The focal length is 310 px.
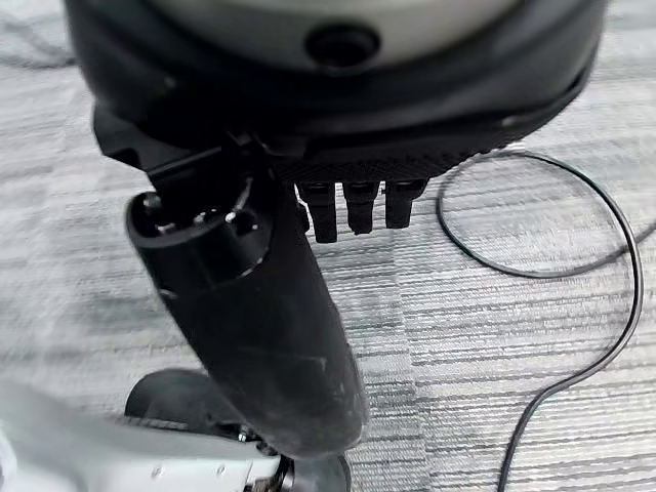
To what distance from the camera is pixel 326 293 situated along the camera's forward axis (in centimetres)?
8.0

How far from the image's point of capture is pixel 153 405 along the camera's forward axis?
24.0 centimetres

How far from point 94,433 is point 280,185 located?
163 mm

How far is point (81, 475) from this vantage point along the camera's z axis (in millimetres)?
126

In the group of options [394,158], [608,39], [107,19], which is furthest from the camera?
[608,39]

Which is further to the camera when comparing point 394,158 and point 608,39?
point 608,39

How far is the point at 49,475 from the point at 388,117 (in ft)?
0.551

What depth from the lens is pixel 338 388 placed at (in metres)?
0.085

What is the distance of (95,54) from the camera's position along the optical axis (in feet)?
0.151

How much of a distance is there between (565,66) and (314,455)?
0.373 feet

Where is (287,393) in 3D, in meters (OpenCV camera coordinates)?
(-0.010, 0.034, 0.078)

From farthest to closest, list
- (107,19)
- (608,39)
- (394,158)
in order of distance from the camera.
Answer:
(608,39), (394,158), (107,19)

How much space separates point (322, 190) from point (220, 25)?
71 mm

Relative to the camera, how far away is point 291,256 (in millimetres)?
66

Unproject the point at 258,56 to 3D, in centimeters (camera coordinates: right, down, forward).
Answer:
(-1.0, -2.8, 4.5)

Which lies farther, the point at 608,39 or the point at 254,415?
the point at 608,39

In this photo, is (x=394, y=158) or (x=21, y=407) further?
(x=21, y=407)

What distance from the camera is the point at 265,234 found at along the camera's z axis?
6.1 centimetres

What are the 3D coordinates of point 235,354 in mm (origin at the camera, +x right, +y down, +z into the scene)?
(-20, 22, 69)

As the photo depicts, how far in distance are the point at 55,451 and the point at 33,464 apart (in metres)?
0.012

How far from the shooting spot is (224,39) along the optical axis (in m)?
0.043

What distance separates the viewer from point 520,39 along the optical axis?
40mm
